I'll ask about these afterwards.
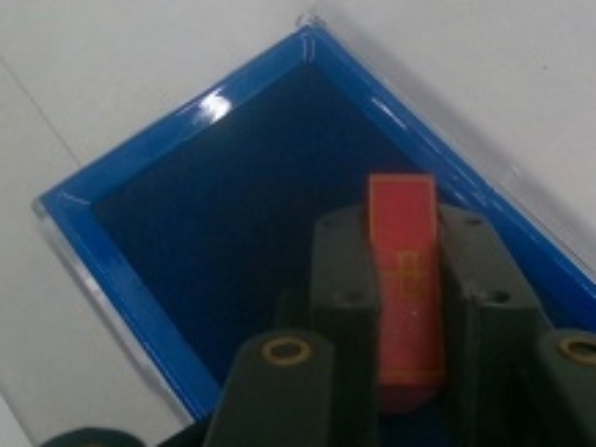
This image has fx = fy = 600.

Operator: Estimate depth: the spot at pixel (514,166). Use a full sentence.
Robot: The distance from the camera to the spot at pixel (514,166) is 6.2 inches.
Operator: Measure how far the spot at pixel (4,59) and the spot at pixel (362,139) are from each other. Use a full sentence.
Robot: distance from the spot at pixel (4,59) to the spot at pixel (362,139) is roughly 4.4 inches
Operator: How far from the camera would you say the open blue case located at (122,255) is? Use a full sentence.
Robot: The picture puts the open blue case located at (122,255) at a depth of 5.4 inches.
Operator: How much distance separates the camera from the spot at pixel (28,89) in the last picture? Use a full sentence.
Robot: The depth at the spot at pixel (28,89) in the last picture is 7.0 inches.
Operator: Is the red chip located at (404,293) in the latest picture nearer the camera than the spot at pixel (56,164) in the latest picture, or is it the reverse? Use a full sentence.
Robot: From the camera's viewpoint, the closer of the red chip located at (404,293) in the latest picture and the spot at pixel (56,164) in the latest picture is the red chip located at (404,293) in the latest picture.
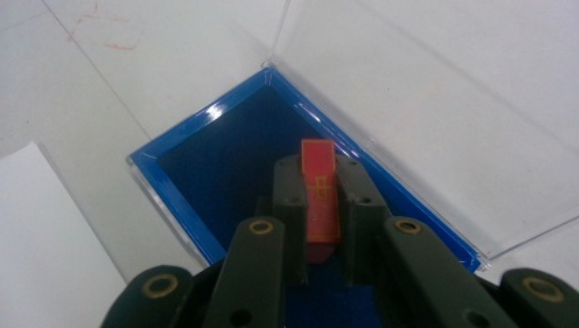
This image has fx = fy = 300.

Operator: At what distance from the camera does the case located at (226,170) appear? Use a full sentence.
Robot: From the lens, the case located at (226,170) is about 5.2 inches away.
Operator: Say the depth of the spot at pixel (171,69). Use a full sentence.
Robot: The spot at pixel (171,69) lies at roughly 6.9 inches from the camera.
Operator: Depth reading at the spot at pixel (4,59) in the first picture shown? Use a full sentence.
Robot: The spot at pixel (4,59) in the first picture shown sits 7.2 inches from the camera.
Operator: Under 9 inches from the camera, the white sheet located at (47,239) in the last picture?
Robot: Yes
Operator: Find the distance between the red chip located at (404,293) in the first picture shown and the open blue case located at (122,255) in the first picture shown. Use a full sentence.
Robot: From the red chip located at (404,293) in the first picture shown to the open blue case located at (122,255) in the first picture shown it is 2.9 inches.
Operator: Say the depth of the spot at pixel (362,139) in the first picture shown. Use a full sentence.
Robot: The spot at pixel (362,139) in the first picture shown sits 5.7 inches from the camera.
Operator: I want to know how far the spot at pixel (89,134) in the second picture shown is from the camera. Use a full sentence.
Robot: The spot at pixel (89,134) in the second picture shown is at a depth of 6.1 inches.
